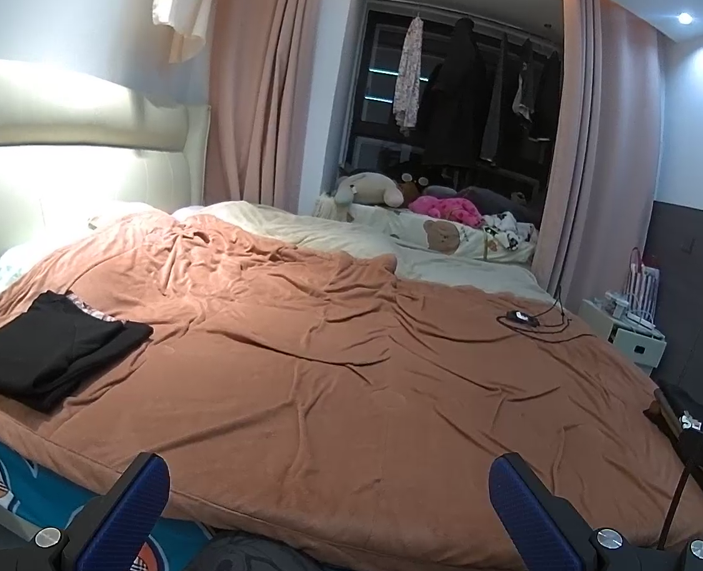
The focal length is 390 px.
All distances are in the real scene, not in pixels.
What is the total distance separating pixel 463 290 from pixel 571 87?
1.359 metres

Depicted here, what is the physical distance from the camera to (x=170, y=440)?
0.373 metres

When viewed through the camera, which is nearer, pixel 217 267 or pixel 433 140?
pixel 217 267

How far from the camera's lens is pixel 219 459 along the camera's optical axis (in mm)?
375

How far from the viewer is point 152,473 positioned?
0.287ft

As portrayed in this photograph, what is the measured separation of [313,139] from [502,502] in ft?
6.357

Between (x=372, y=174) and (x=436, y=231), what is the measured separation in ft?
1.447

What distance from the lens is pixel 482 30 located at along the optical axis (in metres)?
2.079

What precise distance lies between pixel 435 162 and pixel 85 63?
72.34 inches

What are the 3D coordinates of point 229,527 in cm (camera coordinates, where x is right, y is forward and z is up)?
(-12.0, 31.2, -23.7)

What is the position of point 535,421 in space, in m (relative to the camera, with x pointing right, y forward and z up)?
(0.318, 0.571, -0.218)

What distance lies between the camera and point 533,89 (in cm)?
194.8

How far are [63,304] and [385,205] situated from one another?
1.606 meters

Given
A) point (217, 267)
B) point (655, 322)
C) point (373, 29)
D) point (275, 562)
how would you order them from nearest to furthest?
point (275, 562), point (217, 267), point (655, 322), point (373, 29)

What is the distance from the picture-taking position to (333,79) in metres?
1.754

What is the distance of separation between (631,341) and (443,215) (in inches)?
45.83

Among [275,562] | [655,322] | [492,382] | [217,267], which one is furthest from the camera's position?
[655,322]

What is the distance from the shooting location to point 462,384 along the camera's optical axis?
0.660 meters

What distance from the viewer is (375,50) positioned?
8.249 feet

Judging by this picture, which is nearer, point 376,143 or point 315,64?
point 315,64

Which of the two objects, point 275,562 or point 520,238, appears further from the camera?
point 520,238

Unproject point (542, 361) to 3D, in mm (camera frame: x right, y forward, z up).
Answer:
(460, 831, -167)

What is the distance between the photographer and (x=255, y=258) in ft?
3.866
